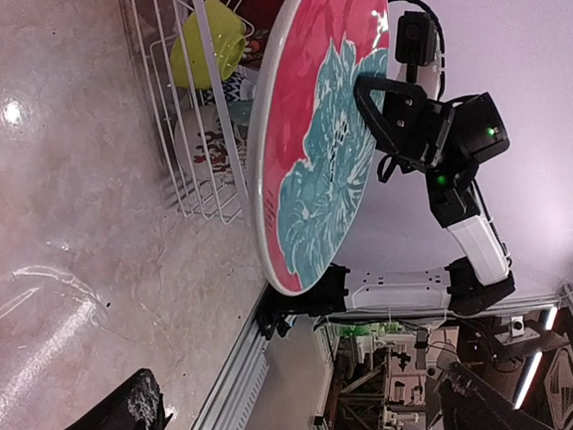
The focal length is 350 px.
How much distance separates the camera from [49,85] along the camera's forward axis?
0.244 m

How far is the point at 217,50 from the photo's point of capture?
13.11 inches

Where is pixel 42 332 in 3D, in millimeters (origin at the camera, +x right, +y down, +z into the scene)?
(-199, 95, 227)

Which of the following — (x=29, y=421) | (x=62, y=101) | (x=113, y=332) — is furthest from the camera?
(x=113, y=332)

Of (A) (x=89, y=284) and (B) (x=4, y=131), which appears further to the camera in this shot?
(A) (x=89, y=284)

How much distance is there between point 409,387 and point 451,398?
3.962 meters

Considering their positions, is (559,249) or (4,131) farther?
(559,249)

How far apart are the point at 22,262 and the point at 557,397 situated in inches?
163.81

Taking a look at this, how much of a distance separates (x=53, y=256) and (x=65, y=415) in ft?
0.459

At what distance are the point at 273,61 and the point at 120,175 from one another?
275 millimetres

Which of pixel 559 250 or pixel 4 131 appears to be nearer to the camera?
pixel 4 131

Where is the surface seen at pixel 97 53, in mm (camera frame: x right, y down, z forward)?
(-193, -164, 297)

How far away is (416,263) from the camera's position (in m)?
0.816

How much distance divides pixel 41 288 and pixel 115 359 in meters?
0.111

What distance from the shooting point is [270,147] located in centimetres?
13.3

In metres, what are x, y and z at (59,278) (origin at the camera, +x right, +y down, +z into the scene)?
(-0.193, 0.053, 0.252)

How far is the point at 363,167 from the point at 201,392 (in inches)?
14.41

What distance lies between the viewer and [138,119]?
362mm

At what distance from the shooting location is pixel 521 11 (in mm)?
501

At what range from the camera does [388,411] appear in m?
3.199

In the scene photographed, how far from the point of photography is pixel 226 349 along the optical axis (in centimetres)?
50.5

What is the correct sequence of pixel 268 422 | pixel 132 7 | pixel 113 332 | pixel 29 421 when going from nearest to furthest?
pixel 29 421, pixel 113 332, pixel 132 7, pixel 268 422

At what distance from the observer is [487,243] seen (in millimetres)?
445
